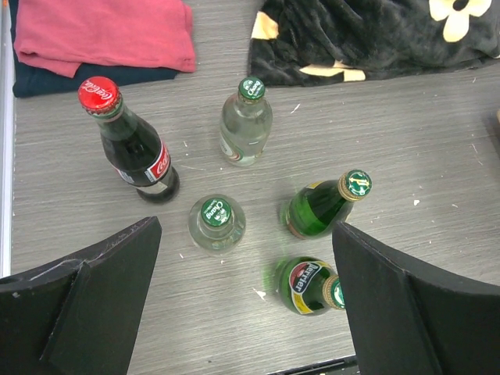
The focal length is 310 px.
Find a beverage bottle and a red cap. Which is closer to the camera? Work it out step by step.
Beverage bottle: pixel (136, 150), depth ≈ 27.4 cm
Red cap: pixel (98, 91), depth ≈ 21.0 cm
Comparison: 21.0 < 27.4
Closer to the camera: red cap
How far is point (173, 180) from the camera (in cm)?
39.8
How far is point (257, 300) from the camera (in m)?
0.419
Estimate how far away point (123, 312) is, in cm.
10.7
